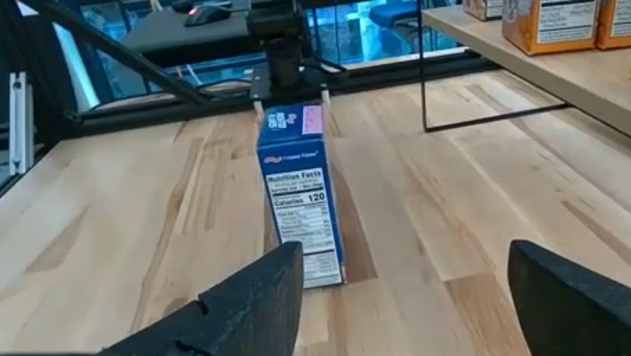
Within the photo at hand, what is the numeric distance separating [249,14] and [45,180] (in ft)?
1.14

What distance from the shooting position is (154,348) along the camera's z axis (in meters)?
0.06

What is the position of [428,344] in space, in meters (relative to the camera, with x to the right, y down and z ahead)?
(0.072, 0.105, 0.277)

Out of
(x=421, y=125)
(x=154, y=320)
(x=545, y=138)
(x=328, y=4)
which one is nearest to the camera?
(x=154, y=320)

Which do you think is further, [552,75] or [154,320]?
[154,320]

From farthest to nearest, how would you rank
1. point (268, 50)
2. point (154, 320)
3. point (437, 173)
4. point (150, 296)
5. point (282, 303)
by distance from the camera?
point (268, 50) → point (437, 173) → point (150, 296) → point (154, 320) → point (282, 303)

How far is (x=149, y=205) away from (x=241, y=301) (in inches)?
18.10

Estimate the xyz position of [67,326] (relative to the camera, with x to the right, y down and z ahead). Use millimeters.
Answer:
(-183, 110, 356)

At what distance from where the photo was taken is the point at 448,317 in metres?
0.29

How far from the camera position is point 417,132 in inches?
22.17

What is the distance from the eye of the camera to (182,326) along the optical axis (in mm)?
68

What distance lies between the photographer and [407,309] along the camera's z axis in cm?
30.6

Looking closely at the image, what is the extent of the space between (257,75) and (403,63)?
25.8 cm

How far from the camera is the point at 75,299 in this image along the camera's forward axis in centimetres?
38.3

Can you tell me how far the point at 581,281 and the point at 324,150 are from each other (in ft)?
0.72

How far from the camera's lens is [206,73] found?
109.3 centimetres

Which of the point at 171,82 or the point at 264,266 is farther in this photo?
the point at 171,82

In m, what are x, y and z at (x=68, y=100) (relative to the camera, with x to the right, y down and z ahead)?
(-0.383, -0.121, 0.752)

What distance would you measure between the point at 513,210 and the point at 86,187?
0.49 metres

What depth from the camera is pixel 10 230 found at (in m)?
0.50

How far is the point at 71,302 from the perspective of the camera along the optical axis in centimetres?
38.0

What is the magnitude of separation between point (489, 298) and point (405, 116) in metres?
0.36

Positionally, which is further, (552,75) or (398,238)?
(398,238)
